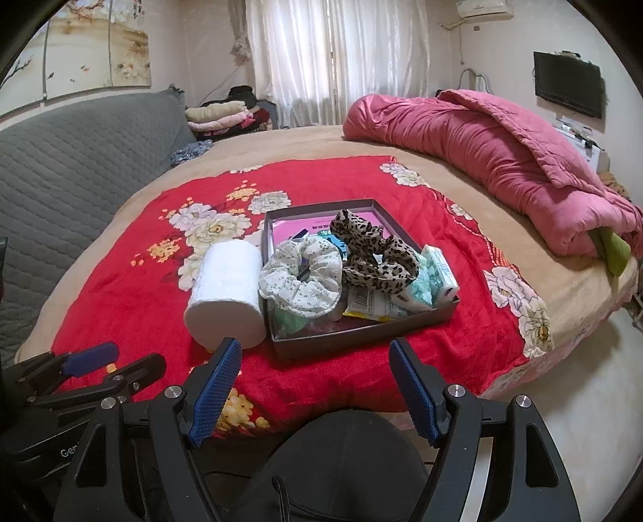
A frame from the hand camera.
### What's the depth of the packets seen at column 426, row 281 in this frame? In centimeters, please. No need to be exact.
26 centimeters

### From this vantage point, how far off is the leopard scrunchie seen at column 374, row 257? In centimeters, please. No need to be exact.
26 centimeters

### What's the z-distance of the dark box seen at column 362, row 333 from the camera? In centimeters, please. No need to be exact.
25 centimeters

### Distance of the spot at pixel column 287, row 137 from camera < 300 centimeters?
yes

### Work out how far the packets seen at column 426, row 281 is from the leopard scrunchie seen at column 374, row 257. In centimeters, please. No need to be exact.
7 centimeters

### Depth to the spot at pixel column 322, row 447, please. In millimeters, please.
183 millimeters

